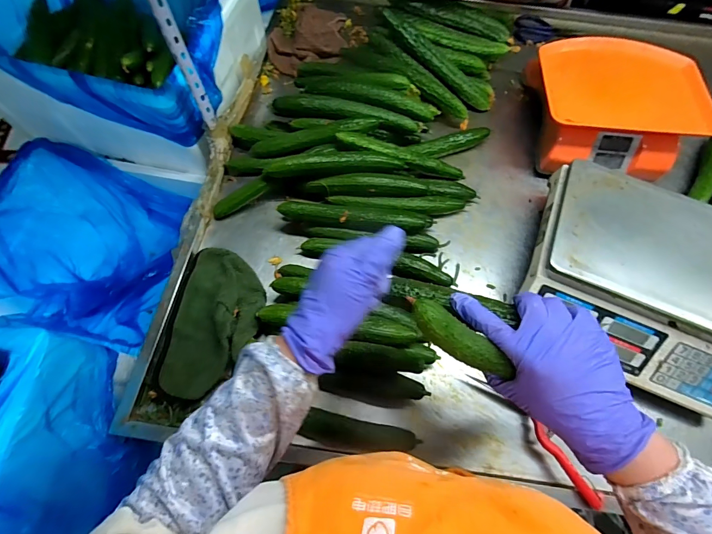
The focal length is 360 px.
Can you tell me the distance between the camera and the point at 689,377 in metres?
0.495

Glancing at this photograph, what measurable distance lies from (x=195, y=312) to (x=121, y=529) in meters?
0.324

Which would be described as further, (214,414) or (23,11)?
(23,11)

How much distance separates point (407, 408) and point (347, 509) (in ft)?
1.081

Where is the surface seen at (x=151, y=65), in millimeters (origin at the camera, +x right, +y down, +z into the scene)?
(-414, -407, 727)

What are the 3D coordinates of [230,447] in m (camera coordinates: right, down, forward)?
(-0.102, 0.146, 0.291)

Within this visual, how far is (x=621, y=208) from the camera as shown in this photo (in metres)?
0.543

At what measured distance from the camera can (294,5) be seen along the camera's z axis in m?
0.875

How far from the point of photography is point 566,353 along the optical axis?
29.4 centimetres

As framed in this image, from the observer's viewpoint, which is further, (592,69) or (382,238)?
(592,69)

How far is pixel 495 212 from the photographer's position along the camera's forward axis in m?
0.670

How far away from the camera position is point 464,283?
603 mm

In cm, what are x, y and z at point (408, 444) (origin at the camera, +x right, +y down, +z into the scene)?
(7.1, 24.0, 47.8)

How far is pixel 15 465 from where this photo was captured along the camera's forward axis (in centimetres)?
38.0

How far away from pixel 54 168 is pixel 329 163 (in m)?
0.633

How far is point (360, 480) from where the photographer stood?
24.3 cm

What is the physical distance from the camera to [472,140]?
27.48 inches

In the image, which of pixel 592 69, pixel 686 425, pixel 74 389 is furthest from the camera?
pixel 592 69

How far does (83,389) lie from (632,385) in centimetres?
77.6

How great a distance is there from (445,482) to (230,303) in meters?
0.407

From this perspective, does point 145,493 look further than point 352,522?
Yes

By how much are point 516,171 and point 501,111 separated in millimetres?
161

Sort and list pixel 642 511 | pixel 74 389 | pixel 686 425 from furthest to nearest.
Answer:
pixel 686 425 > pixel 74 389 > pixel 642 511
